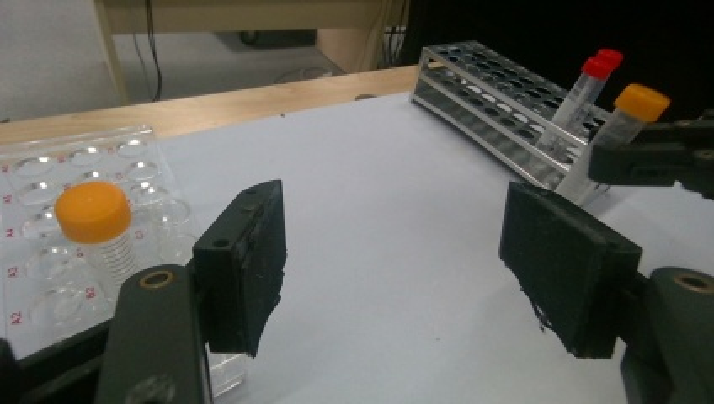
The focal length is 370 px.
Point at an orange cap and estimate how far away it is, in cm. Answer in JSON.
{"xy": [93, 212], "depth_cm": 12.1}
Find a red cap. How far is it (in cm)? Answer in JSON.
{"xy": [596, 68], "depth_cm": 31.1}
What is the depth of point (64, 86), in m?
1.54
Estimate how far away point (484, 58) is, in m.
0.46
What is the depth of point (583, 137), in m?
0.35
